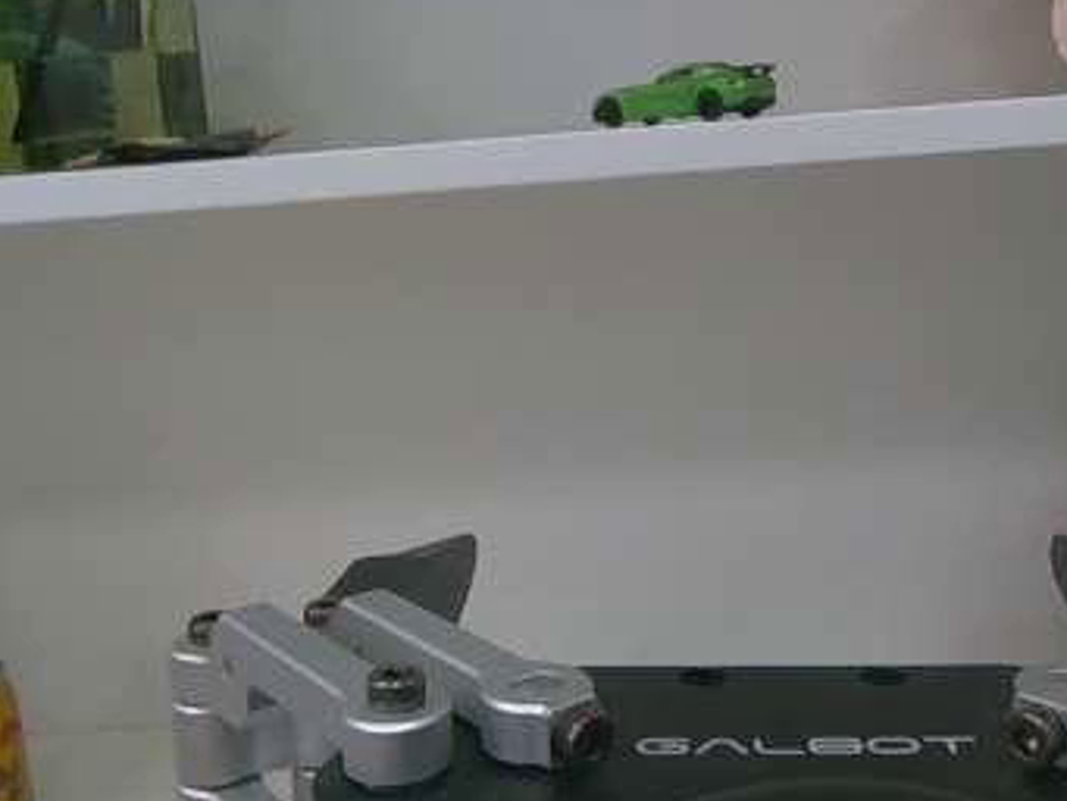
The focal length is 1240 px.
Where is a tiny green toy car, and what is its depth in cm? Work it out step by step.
Pixel: (708, 89)
Opposite edges: (601, 99), (776, 87)
Size in the image = sqrt((776 - 601)^2 + (99 - 87)^2) = 175 px
Actual size ≈ 7.6 cm
Depth = focal length * actual size / size in the image = 1240 * 7.6 / 175 = 53.9 cm
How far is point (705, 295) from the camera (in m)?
0.717
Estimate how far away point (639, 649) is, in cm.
74.8
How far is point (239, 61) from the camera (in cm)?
70.1
